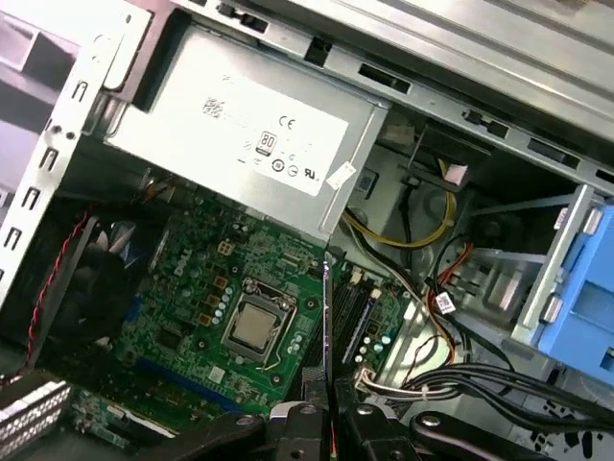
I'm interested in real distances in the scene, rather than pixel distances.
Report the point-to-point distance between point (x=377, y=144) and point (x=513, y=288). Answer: Approx. 179 mm.
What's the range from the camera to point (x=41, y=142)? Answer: Approx. 191 mm.
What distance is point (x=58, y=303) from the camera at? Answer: Approx. 203 mm.
